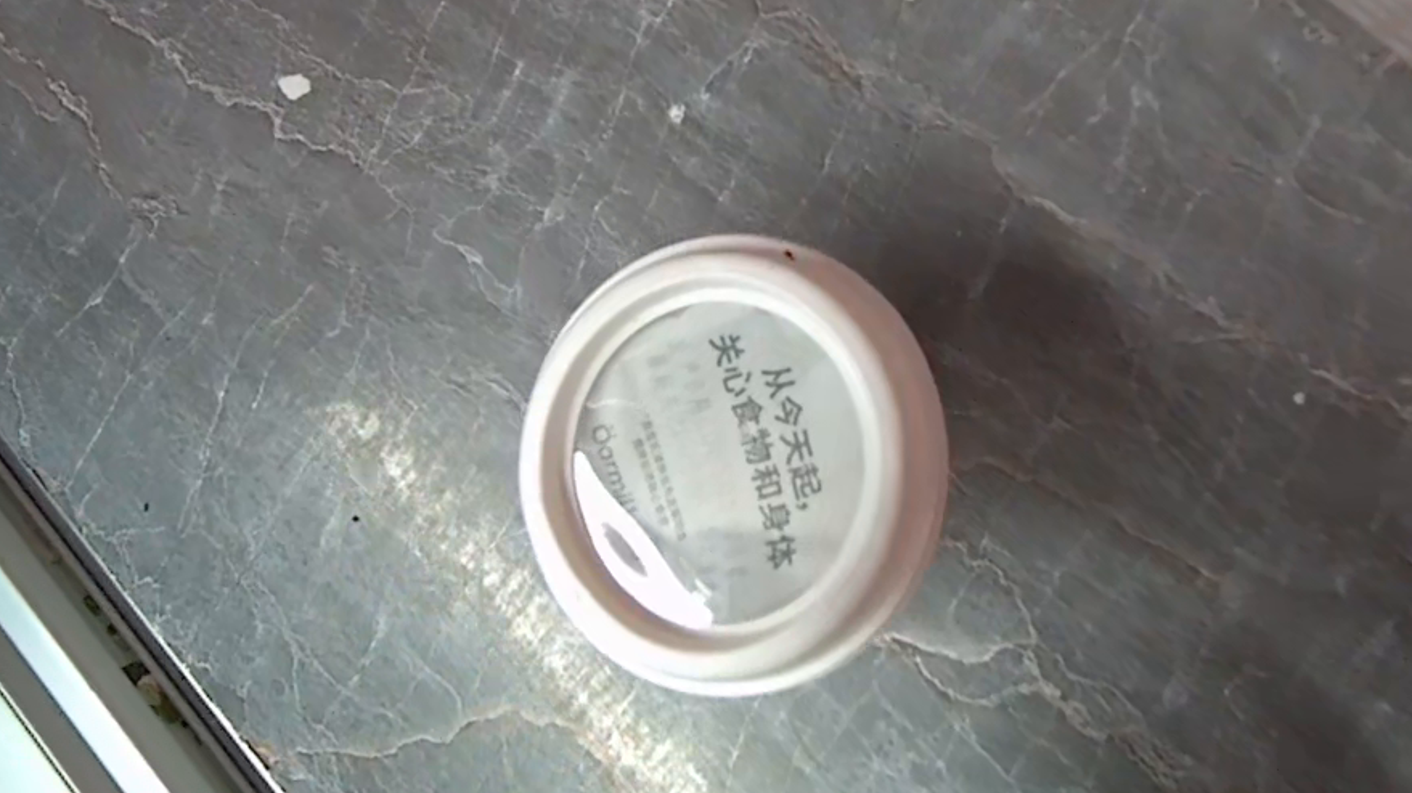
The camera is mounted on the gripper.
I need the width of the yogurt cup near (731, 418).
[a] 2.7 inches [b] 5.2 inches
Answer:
a
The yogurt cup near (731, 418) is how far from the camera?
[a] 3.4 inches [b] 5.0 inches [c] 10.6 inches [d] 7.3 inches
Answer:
d
